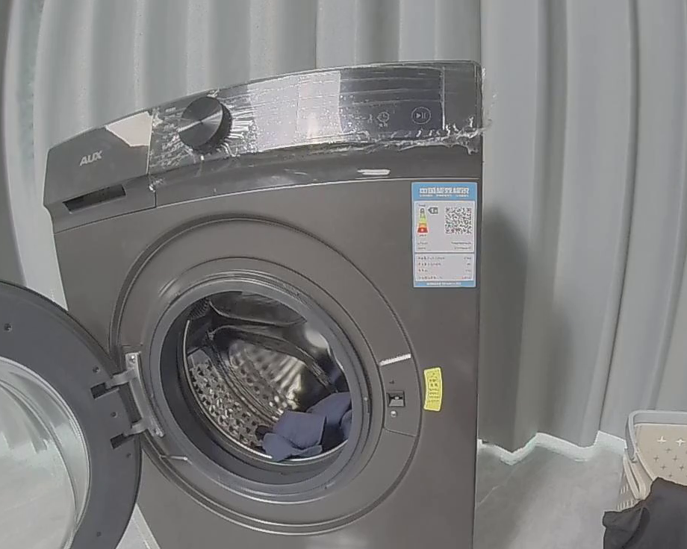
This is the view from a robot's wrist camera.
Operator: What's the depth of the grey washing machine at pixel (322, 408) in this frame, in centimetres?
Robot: 70.6
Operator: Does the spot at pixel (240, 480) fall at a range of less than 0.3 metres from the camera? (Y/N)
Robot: N
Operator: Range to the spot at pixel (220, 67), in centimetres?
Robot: 102.8
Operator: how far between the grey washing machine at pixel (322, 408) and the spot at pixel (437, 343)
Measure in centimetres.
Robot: 36.6
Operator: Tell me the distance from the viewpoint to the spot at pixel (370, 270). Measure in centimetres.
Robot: 42.9
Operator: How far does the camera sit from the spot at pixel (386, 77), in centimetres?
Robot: 39.8
